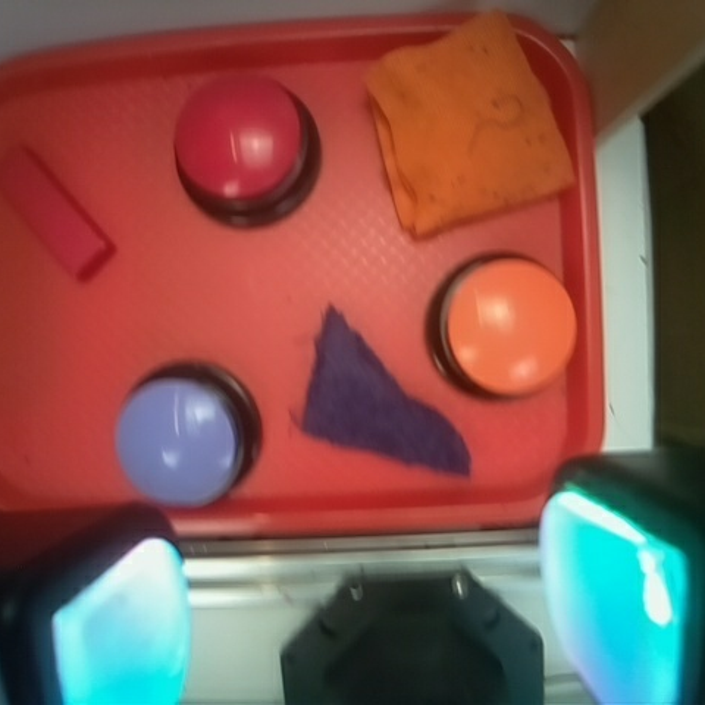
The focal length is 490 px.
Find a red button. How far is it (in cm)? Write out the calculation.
Position in the image: (238, 128)
Endpoints: (175, 141), (304, 141)
Apparent size = 304 - 175 = 129 px
True size ≈ 7.0 cm
Distance from the camera = focal length × true size / apparent size = 490 × 7.0 / 129 = 26.6 cm
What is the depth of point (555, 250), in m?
0.293
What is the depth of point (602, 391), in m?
0.281
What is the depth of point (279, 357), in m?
0.293
